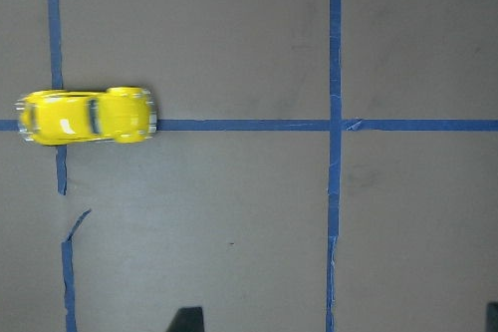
Do you know how wide the yellow beetle car is in cm? Round it.

around 4 cm

